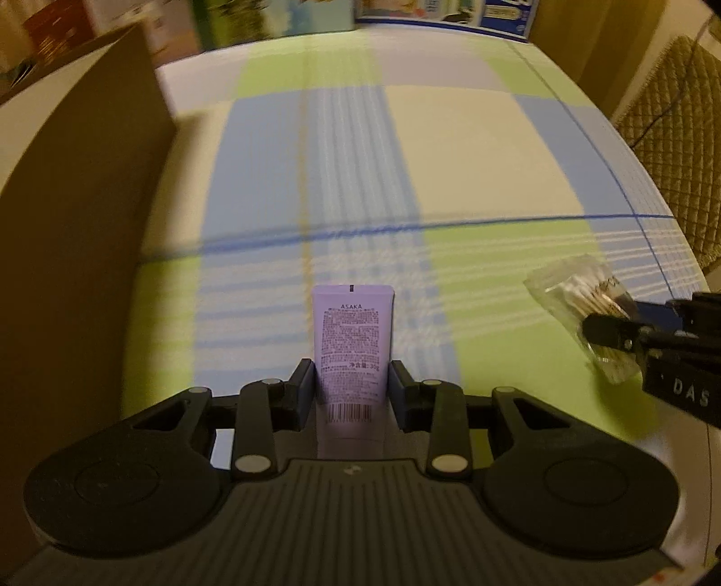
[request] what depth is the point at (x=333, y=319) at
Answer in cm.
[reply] 13.6 cm.
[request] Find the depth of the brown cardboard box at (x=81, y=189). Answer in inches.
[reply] 5.1 in.
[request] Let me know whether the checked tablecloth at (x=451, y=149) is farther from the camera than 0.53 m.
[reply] No.
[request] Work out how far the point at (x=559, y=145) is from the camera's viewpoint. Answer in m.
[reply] 0.252 m.
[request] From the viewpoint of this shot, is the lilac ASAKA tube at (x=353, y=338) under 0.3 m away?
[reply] Yes.
